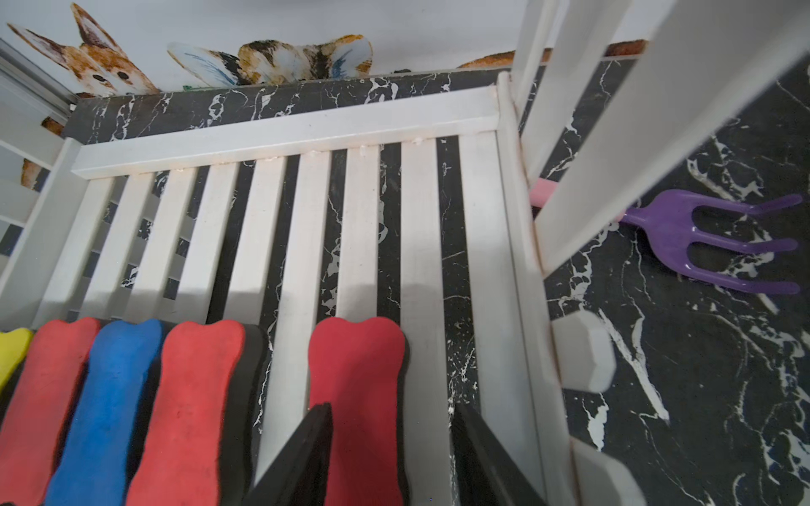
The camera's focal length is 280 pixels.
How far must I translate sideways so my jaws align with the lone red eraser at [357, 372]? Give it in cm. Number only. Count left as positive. 1.5
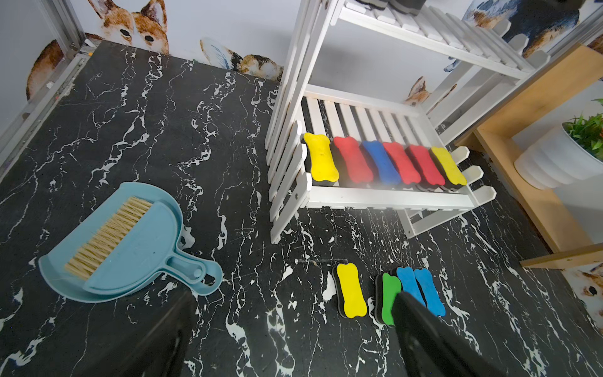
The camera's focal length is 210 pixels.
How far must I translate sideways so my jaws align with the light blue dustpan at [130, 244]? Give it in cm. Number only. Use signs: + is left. 21.3
